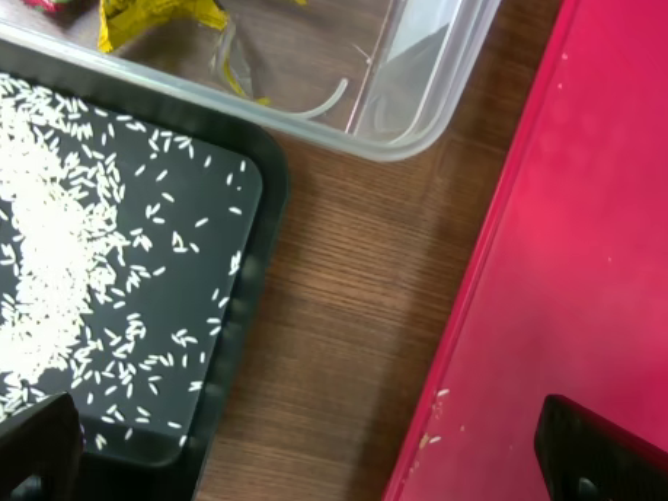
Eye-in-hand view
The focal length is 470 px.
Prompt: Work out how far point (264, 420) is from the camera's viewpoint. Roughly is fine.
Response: About 24 centimeters from the camera.

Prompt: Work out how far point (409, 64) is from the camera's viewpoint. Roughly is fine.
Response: About 18 centimeters from the camera.

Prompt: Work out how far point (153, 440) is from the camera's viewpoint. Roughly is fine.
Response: About 23 centimeters from the camera.

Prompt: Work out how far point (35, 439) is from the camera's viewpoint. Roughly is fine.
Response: About 8 centimeters from the camera.

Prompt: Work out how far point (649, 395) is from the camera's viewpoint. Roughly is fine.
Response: About 28 centimeters from the camera.

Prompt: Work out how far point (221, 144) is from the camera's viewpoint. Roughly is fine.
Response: About 22 centimeters from the camera.

